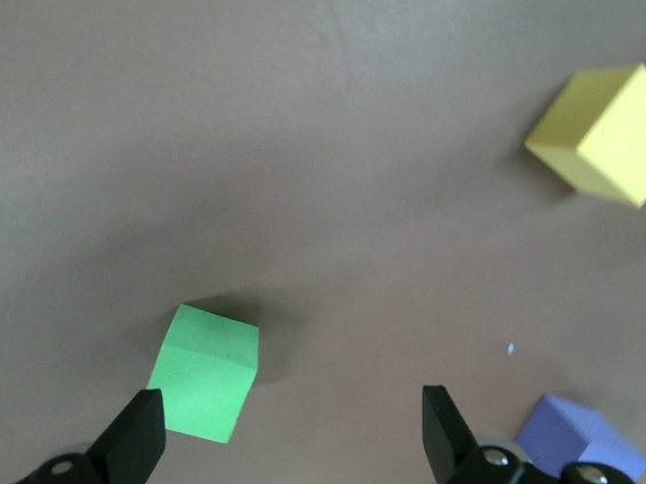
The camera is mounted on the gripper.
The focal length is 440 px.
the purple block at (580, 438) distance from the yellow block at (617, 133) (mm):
235
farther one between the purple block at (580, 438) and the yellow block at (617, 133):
purple block
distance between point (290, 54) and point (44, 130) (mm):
166
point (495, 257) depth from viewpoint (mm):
341
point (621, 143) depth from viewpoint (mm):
264
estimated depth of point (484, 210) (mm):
329
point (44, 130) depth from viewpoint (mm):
279
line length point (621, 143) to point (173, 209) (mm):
290
